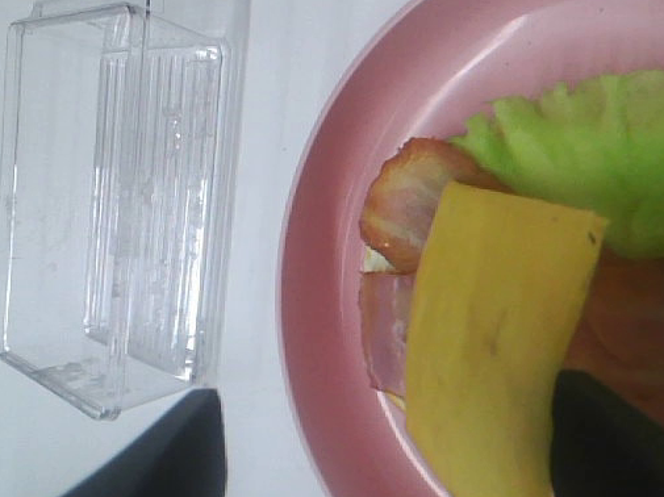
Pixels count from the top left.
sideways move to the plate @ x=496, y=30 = 4.0 centimeters right.
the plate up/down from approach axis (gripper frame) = 6.4 centimeters up.
